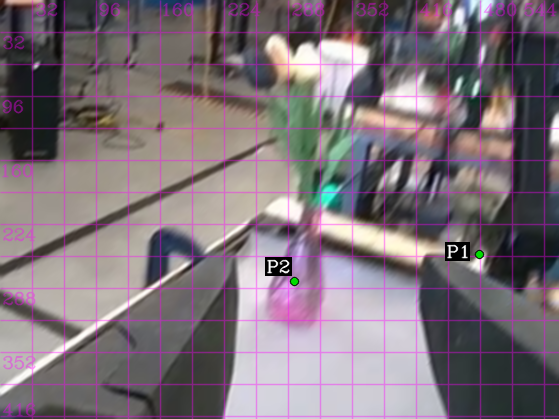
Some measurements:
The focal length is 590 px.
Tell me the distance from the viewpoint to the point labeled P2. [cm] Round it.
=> 72 centimetres
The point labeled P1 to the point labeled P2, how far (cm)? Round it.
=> 36 centimetres
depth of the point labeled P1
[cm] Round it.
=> 92 centimetres
